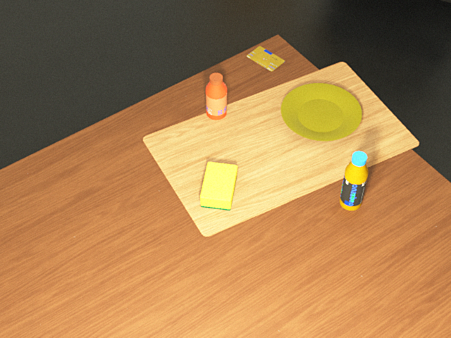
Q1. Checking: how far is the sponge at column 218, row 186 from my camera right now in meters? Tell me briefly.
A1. Roughly 1.71 m from the viewpoint.

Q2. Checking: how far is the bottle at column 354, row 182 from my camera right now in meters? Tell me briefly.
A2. Roughly 1.64 m from the viewpoint.

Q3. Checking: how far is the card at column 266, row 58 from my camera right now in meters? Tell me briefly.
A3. Roughly 2.02 m from the viewpoint.

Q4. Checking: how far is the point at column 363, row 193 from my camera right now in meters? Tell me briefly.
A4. Roughly 1.68 m from the viewpoint.

